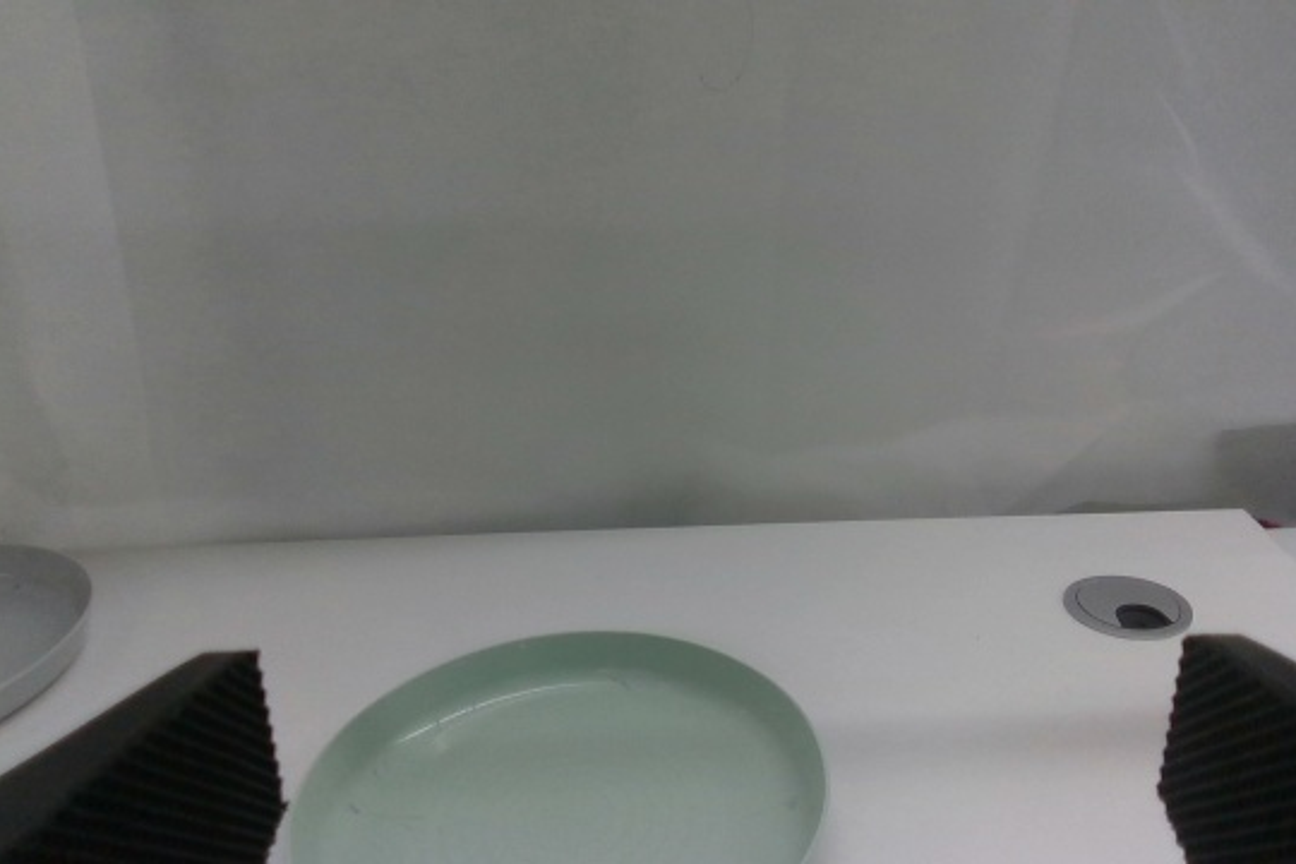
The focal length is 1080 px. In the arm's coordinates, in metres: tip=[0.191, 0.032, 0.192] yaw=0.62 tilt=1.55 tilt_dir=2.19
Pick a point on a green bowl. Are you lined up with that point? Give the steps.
Green bowl: pixel (565, 757)
Going straight down, the gripper lands: below the image
Error right in the image ≈ -0.051 m
Error up in the image ≈ 0.247 m
Image right, in the arm's axes = (cos(yaw), sin(yaw)) = (cos(0.62), sin(0.62)) = (0.814, 0.581)
Image up, in the arm's axes = (-sin(yaw), cos(yaw)) = (-0.581, 0.814)
Move = error right × image right + error up × image up = -0.051 × (0.814, 0.581) + 0.247 × (-0.581, 0.814) = (-0.185, 0.171) m
Target = tip + move = (0.191, 0.032) + (-0.185, 0.171) = (0.006, 0.203) m
Distance to move = √((-0.185)² + 0.171²) = 0.252 m
Lined up (within 0.02 m)? 0.252 ≥ 0.02, so no
